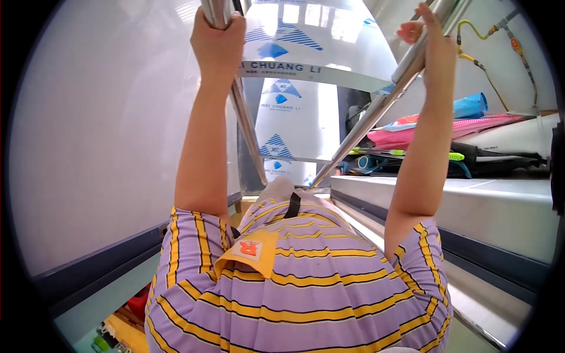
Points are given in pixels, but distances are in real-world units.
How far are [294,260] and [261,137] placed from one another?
51.8cm

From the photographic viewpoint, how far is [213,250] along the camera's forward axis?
23.4 cm

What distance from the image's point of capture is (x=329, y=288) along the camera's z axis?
19.1 centimetres

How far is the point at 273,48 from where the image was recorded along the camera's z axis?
0.26 meters

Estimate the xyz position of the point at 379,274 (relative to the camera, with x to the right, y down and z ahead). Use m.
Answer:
(0.129, 0.149, 0.201)

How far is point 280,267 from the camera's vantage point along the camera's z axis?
0.22 meters

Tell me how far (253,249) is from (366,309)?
0.568 ft

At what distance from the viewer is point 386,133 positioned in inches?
34.08

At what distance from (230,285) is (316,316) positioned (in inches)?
4.22

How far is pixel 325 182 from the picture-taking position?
1449 mm

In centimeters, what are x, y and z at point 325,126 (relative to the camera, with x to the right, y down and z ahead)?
(14.7, -16.9, 69.2)

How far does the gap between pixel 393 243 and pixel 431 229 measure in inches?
2.89

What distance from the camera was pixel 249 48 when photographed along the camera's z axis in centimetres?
25.2

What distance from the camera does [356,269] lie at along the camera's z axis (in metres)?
0.22

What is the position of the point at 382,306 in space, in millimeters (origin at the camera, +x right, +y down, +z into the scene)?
(117, 171, 155)

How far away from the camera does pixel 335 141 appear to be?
682mm
